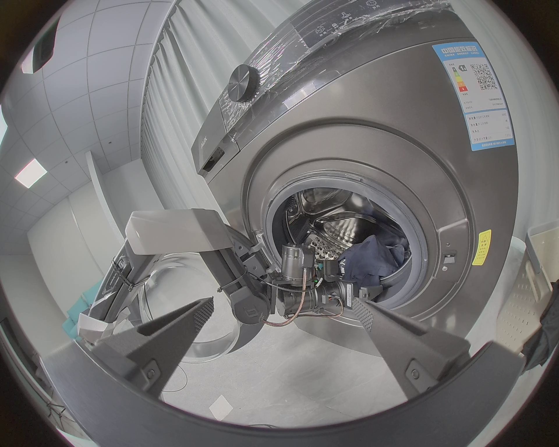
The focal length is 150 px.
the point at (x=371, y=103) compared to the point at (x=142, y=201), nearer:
the point at (x=371, y=103)
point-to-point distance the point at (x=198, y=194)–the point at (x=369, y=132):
71.2 inches
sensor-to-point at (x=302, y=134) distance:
7.3 inches
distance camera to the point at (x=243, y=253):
14.4 inches
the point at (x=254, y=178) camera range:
11.5 inches
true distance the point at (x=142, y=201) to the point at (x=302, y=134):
168.2 inches
